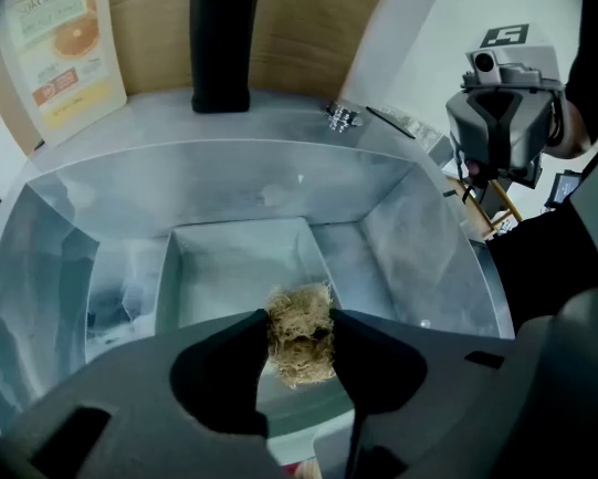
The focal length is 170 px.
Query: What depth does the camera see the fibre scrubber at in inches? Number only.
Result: 3
